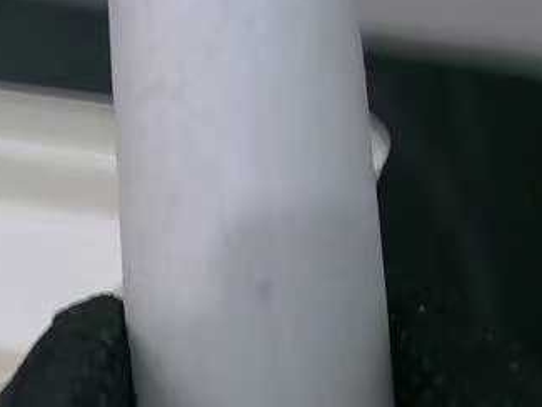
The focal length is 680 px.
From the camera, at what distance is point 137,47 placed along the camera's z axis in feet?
0.287

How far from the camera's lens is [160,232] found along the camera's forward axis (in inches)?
3.21

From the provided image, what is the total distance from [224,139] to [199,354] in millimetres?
25

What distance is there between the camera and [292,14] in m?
0.085

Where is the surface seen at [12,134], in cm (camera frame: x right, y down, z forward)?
(-13.2, -3.5, 33.8)

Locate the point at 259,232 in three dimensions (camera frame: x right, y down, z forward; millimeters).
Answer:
(-1, 3, 78)

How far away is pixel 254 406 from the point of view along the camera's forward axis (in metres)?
0.075

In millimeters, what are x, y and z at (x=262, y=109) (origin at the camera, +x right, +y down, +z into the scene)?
(-1, -11, 82)

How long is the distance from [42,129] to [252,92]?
0.283 m

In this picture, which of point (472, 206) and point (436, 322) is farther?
point (472, 206)

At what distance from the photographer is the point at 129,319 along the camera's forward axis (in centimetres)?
8.4

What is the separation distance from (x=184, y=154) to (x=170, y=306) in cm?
1.8

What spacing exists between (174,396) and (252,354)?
0.44 inches

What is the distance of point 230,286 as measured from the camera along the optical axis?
77 mm

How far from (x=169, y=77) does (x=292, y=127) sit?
0.054 feet

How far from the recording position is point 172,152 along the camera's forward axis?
0.082 meters

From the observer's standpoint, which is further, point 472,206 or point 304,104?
point 472,206

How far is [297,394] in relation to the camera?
75mm

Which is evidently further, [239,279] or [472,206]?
[472,206]

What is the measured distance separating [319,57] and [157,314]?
1.47 inches

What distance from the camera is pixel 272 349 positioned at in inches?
2.98
